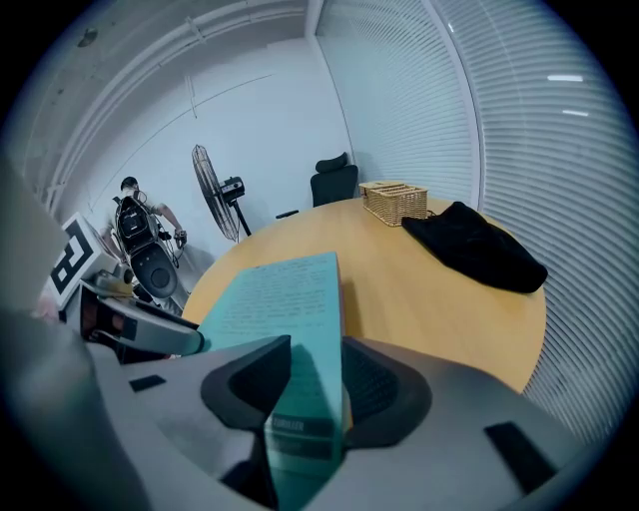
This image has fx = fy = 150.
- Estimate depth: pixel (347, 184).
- About 121.0 cm.
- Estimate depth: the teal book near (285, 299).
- About 13.8 cm.
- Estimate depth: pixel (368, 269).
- About 26.2 cm.
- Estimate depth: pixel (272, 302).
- About 13.9 cm.
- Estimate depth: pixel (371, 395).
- About 6.1 cm.
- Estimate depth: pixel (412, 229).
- About 31.7 cm.
